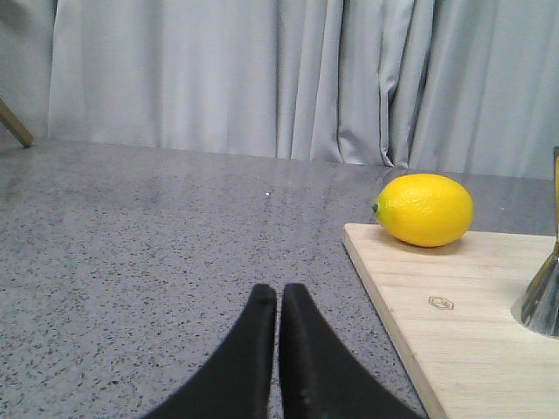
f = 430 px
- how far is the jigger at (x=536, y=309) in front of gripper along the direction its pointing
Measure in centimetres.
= 13.6
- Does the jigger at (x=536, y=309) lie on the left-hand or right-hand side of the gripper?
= right
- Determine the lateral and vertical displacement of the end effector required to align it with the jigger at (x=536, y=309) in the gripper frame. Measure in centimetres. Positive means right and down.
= (16.7, 9.7)
